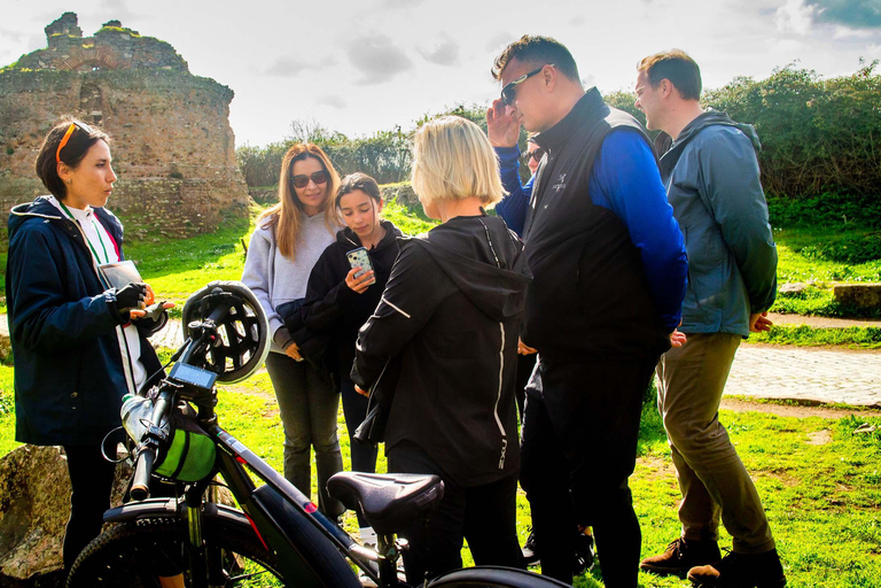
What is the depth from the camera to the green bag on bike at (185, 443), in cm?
205.9
